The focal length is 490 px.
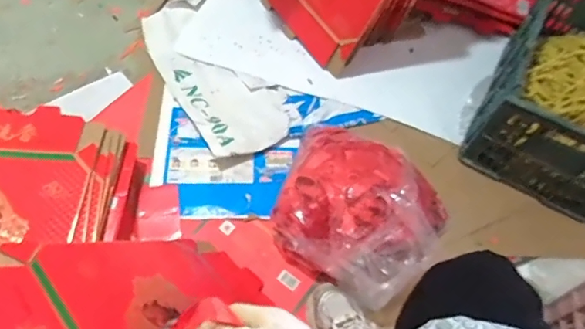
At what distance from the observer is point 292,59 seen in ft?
4.114

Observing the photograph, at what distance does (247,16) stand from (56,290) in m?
0.930

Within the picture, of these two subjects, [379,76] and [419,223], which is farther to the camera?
[379,76]

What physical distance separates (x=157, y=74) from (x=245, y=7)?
33.2cm

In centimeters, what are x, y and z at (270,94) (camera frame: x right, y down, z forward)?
(-5.2, -16.7, 117.9)

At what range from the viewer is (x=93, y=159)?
3.069 ft

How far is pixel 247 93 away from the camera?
1.174 m

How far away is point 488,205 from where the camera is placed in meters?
1.120

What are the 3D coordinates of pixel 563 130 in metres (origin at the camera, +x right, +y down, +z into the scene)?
(0.507, -0.064, 0.926)

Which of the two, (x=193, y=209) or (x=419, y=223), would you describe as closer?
(x=419, y=223)

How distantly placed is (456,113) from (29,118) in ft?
3.139

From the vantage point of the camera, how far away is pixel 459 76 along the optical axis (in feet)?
4.129

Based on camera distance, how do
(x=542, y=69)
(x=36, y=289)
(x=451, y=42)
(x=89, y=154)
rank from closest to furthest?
(x=36, y=289) → (x=89, y=154) → (x=542, y=69) → (x=451, y=42)

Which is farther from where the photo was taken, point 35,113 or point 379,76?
point 379,76

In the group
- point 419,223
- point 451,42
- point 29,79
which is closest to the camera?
point 419,223

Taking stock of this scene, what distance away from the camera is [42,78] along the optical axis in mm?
1203

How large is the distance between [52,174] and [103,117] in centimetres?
26.8

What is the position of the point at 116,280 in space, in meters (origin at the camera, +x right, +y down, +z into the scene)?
(-0.245, 0.162, 0.691)

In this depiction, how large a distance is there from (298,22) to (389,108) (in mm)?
322

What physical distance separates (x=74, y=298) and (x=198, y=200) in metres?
0.430

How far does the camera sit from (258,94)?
1.175 meters

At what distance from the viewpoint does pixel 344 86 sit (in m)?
1.174

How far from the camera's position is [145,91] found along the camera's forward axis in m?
1.172
